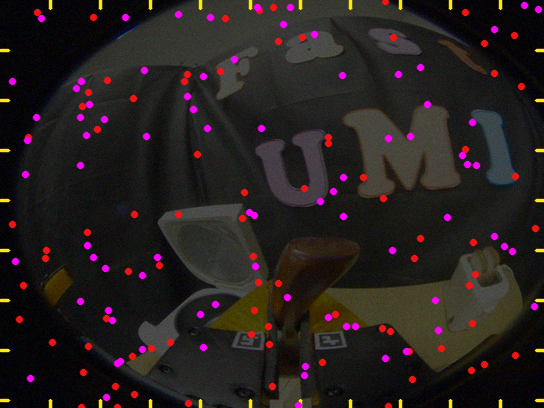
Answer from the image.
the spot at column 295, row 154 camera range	24.7 in
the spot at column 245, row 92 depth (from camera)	25.6 in
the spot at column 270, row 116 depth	24.7 in
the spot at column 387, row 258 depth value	21.3 in
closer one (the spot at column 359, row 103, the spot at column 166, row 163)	the spot at column 359, row 103
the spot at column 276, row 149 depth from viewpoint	25.8 in
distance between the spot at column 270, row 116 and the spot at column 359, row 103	13.1 in
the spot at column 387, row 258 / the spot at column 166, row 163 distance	41.6 in
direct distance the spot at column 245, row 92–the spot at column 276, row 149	13.8 in
